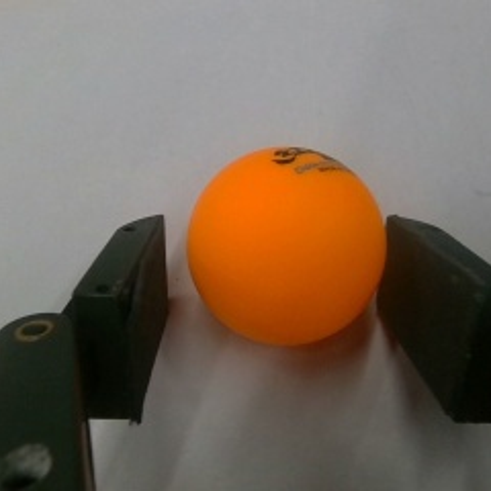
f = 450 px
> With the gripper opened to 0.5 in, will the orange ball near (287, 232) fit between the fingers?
nope
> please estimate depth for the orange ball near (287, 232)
6.6 cm
